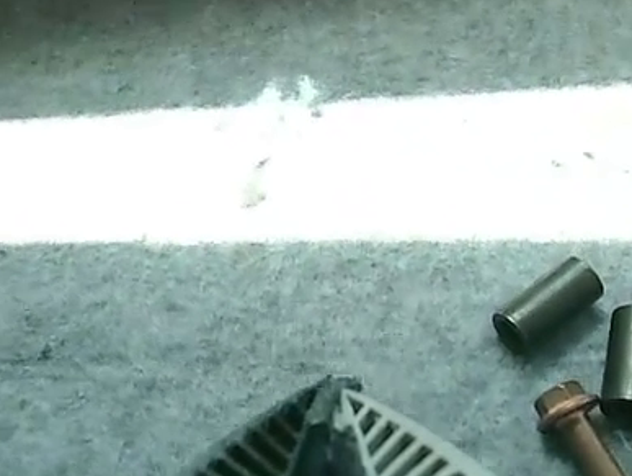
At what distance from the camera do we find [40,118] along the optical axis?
0.345 meters

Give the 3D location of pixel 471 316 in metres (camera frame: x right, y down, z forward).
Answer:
(0.053, 0.027, 0.249)

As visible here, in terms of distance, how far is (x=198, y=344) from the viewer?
261 mm

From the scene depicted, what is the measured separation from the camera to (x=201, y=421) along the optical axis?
243 mm

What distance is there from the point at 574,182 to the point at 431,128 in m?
0.063

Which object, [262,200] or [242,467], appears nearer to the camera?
[242,467]

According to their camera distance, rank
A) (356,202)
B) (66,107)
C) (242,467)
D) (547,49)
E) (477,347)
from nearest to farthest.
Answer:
1. (242,467)
2. (477,347)
3. (356,202)
4. (547,49)
5. (66,107)

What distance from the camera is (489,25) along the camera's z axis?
33.7 centimetres

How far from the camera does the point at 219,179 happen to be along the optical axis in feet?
1.004

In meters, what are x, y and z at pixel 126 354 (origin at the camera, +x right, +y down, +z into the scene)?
(-0.066, 0.041, 0.264)

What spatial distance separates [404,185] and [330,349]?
0.076m

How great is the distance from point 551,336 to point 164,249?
0.148 metres

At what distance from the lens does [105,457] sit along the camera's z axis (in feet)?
0.794

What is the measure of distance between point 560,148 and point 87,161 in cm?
19.7

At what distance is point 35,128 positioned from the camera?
34.2 cm

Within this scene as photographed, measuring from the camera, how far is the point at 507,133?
0.297m

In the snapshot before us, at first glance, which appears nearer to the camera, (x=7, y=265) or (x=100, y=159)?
(x=7, y=265)

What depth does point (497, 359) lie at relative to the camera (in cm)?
23.8

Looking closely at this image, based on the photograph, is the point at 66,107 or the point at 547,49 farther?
the point at 66,107

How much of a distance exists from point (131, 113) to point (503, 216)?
17.1 cm

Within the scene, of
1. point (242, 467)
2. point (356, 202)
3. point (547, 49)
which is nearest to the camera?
point (242, 467)

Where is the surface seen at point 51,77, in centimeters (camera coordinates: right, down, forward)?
(-12.3, -7.4, 36.2)

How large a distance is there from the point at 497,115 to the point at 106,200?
16.4 cm
